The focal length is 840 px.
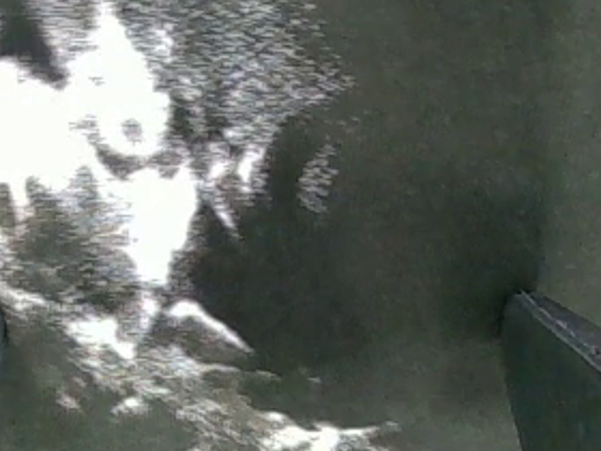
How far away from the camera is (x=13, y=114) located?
0.465ft

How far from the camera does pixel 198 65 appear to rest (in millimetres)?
143

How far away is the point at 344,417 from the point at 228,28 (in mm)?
82

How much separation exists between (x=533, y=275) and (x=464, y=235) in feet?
0.06

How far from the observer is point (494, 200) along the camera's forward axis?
0.525ft

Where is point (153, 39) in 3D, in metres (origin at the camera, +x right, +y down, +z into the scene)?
(-0.025, -0.031, 0.140)

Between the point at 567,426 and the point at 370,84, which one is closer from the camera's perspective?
the point at 567,426

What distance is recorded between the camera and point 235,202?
0.500 ft

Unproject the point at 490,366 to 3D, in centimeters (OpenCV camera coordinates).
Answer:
(3.9, 2.9, 17.4)

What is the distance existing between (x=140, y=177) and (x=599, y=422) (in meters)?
0.09

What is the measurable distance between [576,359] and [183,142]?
0.07m

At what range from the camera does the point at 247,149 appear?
0.489 feet

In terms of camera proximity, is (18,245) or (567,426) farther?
(18,245)

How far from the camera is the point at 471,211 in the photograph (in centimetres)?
16.0

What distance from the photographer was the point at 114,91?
142 millimetres

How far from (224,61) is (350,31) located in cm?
2.3

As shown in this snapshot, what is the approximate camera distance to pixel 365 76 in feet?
0.49

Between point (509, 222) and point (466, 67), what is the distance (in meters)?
0.03

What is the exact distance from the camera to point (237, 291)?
0.522 feet

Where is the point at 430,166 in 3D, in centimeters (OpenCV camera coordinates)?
(2.4, -1.1, 15.6)
